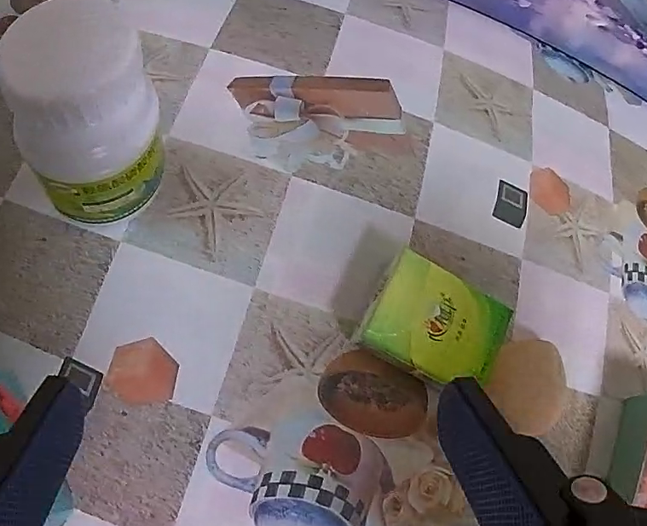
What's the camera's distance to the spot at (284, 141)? Approx. 26.5 centimetres
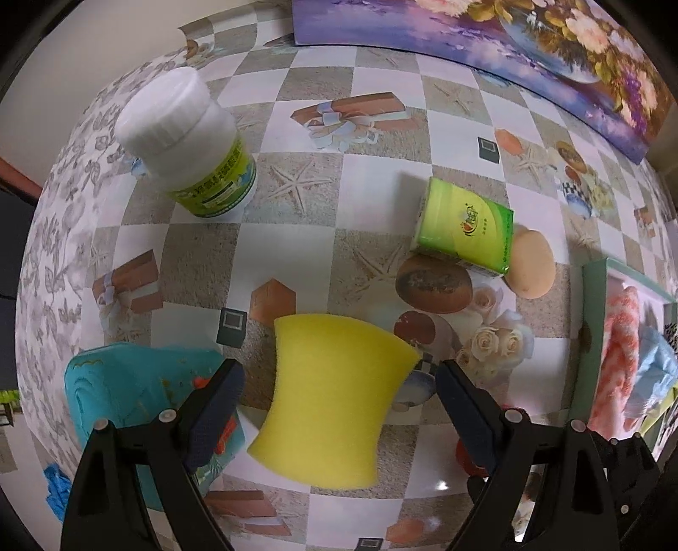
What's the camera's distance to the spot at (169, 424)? Approx. 6.1 centimetres
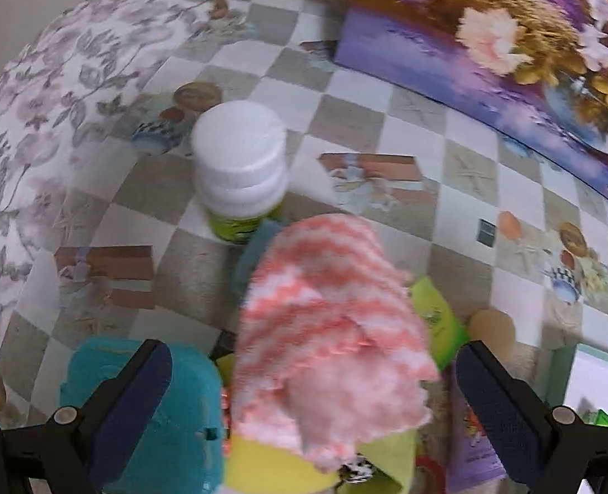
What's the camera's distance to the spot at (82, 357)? Approx. 13.3 centimetres
